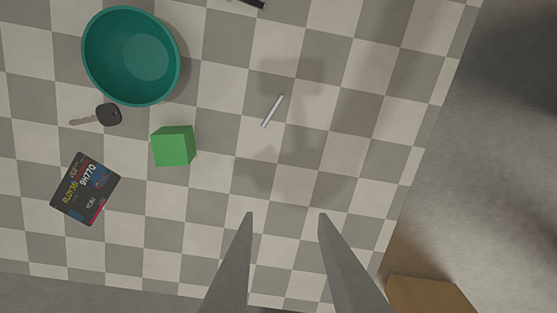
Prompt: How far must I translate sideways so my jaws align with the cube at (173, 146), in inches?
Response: Left 4.1 in

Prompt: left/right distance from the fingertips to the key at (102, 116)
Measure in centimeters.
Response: Left 18.7 cm

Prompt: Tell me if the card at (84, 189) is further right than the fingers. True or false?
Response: False

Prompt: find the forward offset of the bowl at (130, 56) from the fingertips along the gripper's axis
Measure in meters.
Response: 0.176 m

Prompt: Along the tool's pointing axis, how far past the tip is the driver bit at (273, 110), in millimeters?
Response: 175 mm

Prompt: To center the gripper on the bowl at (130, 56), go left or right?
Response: Left

